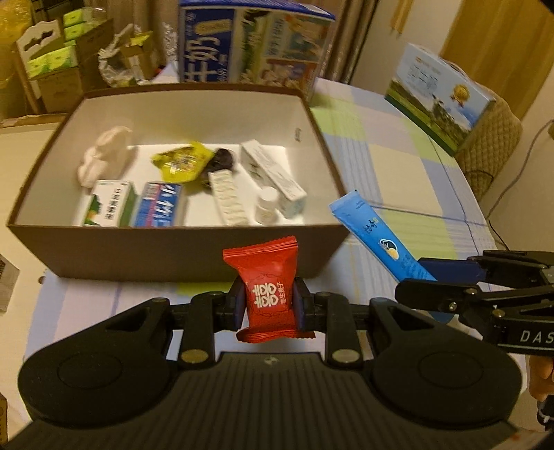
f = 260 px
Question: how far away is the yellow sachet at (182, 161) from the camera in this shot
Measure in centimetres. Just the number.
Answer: 34.9

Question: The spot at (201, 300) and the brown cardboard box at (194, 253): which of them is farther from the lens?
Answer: brown cardboard box at (194, 253)

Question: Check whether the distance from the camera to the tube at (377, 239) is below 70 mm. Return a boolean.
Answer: false

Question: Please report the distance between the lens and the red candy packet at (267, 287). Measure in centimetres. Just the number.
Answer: 14.3

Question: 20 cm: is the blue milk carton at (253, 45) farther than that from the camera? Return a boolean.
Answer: true

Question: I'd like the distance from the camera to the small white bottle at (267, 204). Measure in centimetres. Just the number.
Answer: 31.5

